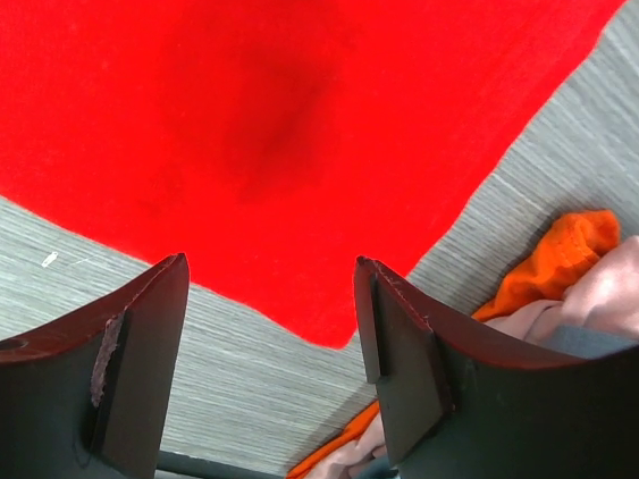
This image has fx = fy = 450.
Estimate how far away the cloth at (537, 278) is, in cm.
20.9
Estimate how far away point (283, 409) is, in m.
0.25
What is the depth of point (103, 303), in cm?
10.0
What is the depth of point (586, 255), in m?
0.19
